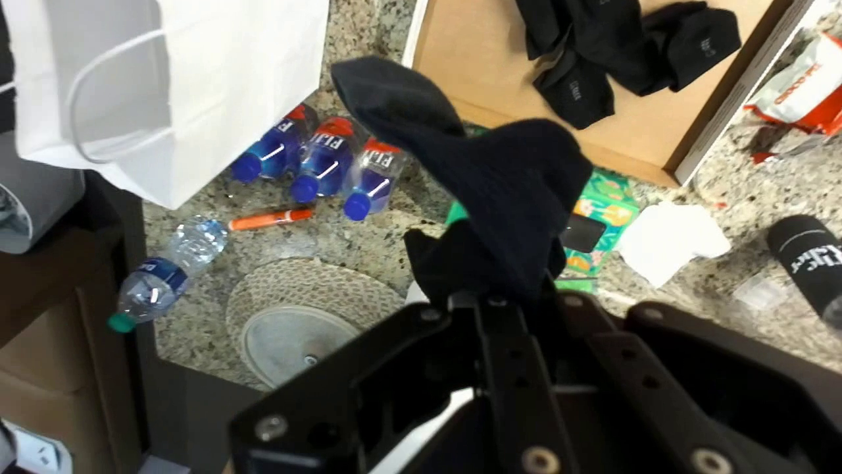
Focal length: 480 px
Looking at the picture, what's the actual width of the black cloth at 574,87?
Around 94 mm

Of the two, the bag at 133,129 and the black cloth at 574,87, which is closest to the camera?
The bag

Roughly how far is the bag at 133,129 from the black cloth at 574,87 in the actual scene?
Around 509 mm

